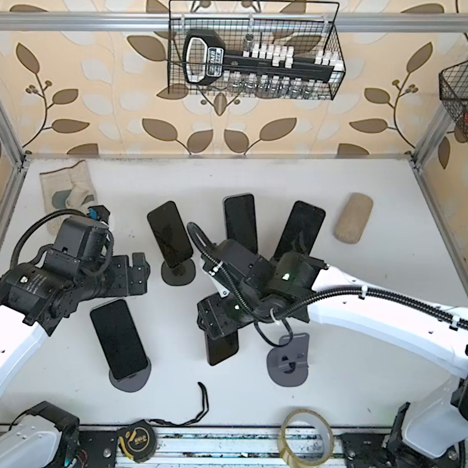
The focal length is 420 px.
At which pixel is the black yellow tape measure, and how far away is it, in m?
(139, 441), 0.744 m
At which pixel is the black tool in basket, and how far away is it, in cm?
(205, 59), 85.6 cm
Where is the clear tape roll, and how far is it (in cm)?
(301, 467), 74.1 cm
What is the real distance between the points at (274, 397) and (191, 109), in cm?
72.3
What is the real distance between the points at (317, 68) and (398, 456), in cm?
68.4
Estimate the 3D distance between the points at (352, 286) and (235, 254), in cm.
16.0
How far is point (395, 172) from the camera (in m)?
1.211
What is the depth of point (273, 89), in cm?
89.3
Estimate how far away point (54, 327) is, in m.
0.510
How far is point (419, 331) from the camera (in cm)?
46.5
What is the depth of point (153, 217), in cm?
89.3
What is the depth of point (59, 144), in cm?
123.4
